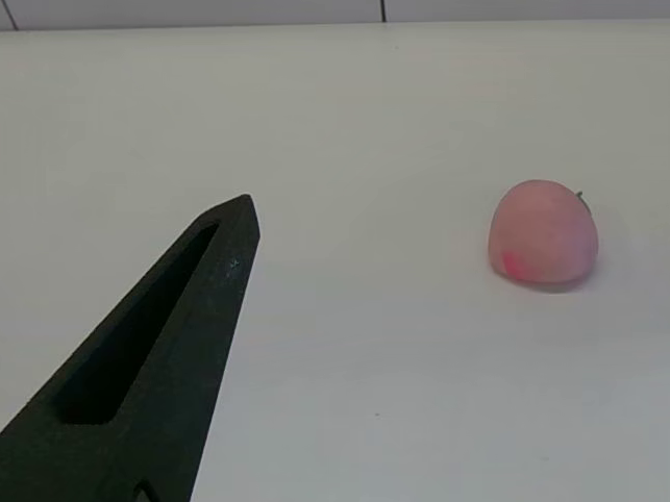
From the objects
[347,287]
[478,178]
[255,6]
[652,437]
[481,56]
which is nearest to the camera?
[652,437]

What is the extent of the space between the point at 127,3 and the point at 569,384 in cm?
65.1

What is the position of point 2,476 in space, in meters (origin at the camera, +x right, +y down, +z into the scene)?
(-0.034, 0.023, 0.077)

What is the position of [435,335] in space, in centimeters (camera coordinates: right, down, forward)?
(5.7, 4.8, 37.6)

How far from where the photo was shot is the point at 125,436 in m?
0.079

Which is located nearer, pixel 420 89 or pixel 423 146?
pixel 423 146

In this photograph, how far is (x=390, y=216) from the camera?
1.523 ft

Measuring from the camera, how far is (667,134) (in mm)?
483

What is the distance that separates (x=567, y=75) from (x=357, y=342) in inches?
13.42

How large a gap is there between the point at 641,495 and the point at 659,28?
0.504 meters

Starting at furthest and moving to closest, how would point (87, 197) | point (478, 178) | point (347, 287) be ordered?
1. point (87, 197)
2. point (478, 178)
3. point (347, 287)

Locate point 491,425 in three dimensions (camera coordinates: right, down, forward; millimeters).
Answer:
(77, 86, 325)

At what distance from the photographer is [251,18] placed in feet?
2.459

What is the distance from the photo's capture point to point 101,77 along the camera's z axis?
704 millimetres

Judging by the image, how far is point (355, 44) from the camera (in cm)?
68.5

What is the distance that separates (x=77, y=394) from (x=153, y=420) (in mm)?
10

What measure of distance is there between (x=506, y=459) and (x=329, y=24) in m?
0.550

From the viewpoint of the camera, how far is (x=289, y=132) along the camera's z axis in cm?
57.1

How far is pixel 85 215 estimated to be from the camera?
52.3 centimetres

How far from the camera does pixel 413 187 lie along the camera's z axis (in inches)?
19.00

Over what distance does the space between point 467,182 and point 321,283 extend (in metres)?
0.136

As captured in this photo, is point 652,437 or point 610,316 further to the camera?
point 610,316
